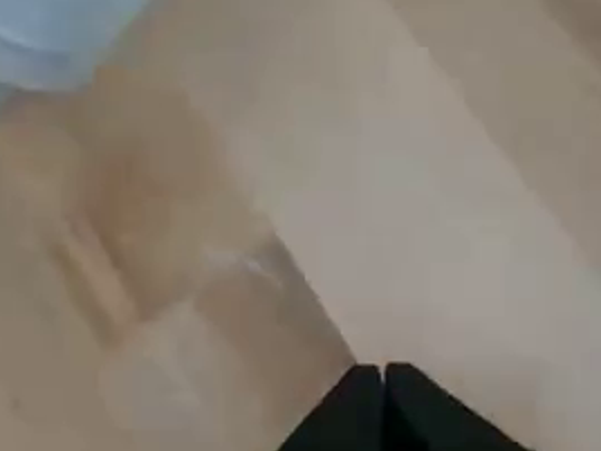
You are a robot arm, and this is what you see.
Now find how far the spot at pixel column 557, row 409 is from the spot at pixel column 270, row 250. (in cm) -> 6.3 centimetres
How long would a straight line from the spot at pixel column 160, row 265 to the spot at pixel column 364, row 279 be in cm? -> 4.3 centimetres
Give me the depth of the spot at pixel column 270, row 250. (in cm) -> 14.9 centimetres
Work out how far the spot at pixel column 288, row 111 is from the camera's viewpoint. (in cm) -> 15.5 centimetres
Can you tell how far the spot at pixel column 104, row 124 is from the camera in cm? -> 16.4 centimetres
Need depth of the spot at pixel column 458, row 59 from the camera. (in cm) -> 15.1 centimetres
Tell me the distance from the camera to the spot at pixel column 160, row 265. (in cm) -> 15.2 centimetres
